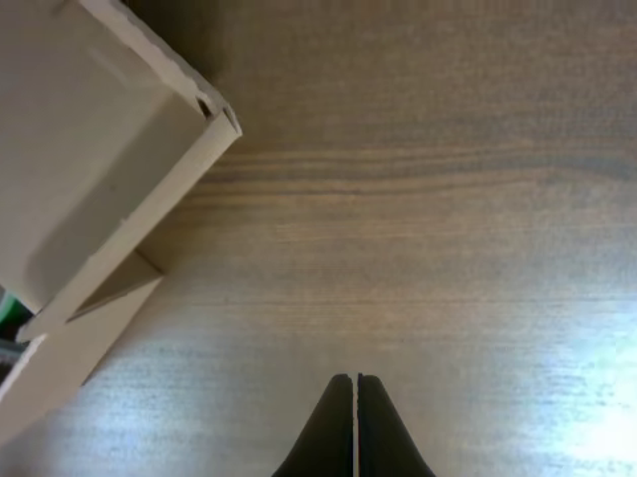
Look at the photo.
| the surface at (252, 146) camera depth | 28.3 cm |
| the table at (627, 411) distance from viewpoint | 25.8 cm |
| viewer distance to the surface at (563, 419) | 27.0 cm |
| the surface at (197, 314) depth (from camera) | 32.0 cm |
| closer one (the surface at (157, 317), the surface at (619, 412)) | the surface at (619, 412) |
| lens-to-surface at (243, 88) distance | 27.6 cm |
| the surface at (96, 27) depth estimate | 24.5 cm |
